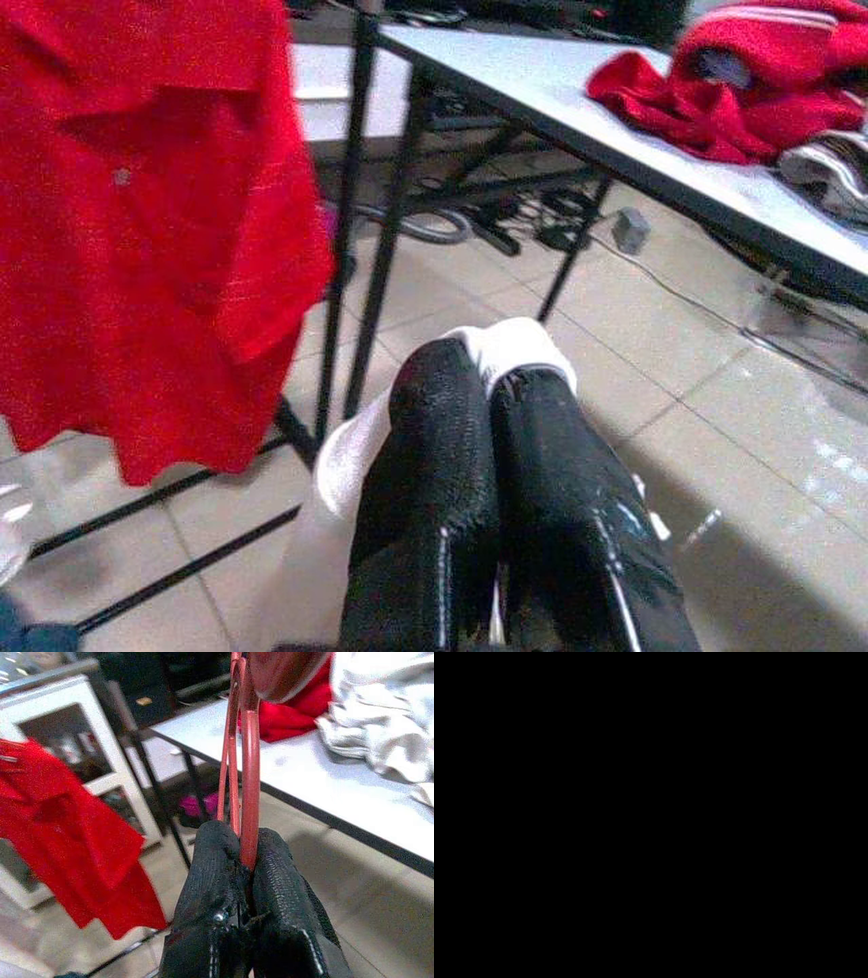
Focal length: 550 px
How far back is the spot at pixel <263, 294> relative to the white cloth @ <509, 346>, as seen by the camera?
Something like 37.6 cm.
Answer this for the image: the spot at pixel <678, 122> closer to the camera than the spot at pixel <443, 376>?
No
How far is the spot at pixel <223, 514> from me, looking through this camera?
Roughly 83.6 cm.
Which one is closer up, the spot at pixel <361, 95> or the spot at pixel <395, 454>?
I'd say the spot at pixel <395, 454>.
The spot at pixel <221, 334>: more than 60 cm from the lens or not?
No
Please compute the straight-line distance between the spot at pixel <361, 95> and the white cloth @ <509, 346>.
About 61.9 cm.
Could you work out the distance between the spot at pixel <221, 334> and the spot at pixel <395, 454>?
Around 42.7 cm, point to point.
